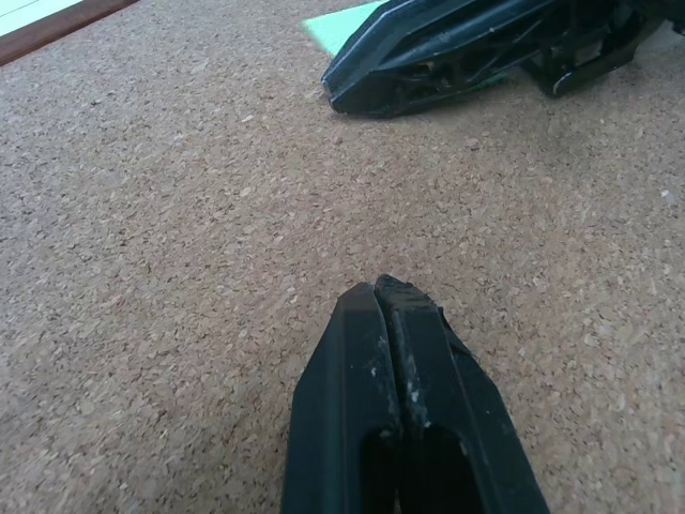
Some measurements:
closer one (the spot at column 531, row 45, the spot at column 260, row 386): The spot at column 260, row 386
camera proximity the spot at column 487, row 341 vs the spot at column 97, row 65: The spot at column 487, row 341
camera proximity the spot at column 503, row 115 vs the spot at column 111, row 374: The spot at column 111, row 374
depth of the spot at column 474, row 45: 12.8 centimeters
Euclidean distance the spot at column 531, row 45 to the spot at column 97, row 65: 16.3 centimeters
